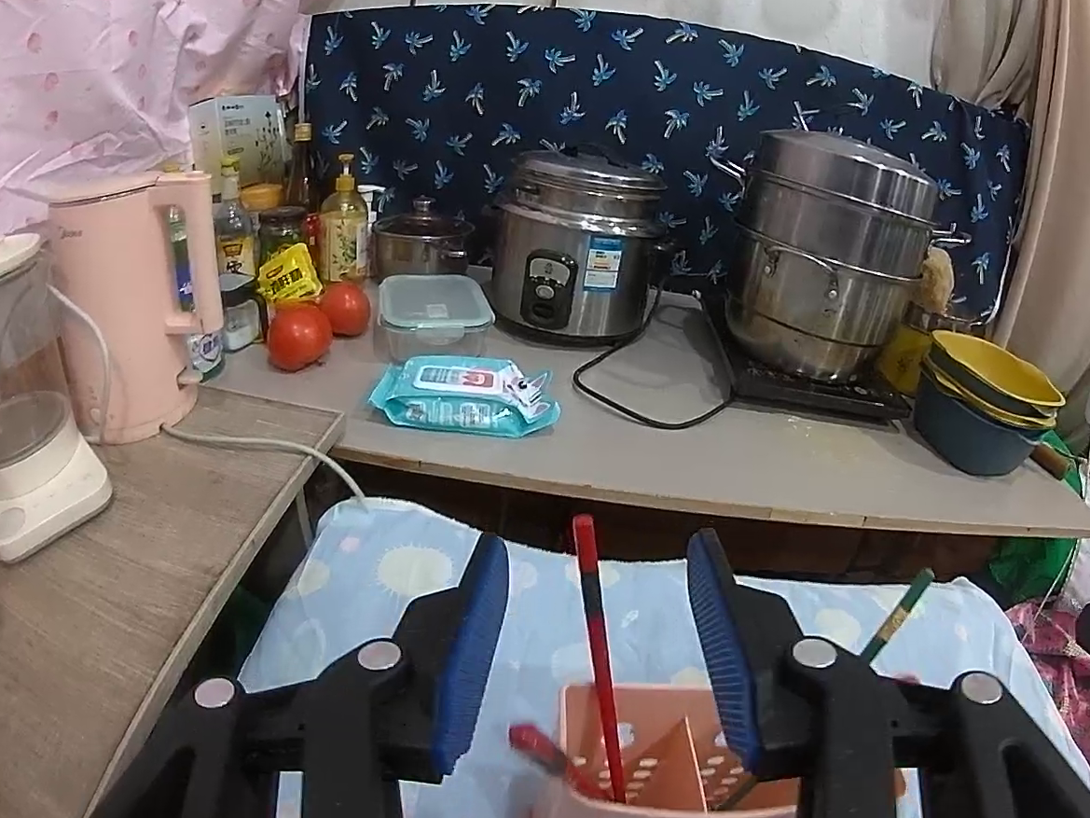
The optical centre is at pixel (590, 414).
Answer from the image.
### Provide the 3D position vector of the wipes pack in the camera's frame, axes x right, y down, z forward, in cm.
(-13.7, 0.0, 58.7)

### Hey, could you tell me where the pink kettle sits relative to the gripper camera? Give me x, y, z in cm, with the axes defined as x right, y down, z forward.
(-41.8, -7.4, 38.9)

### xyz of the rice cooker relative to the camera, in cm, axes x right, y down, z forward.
(-2.2, -19.2, 75.0)

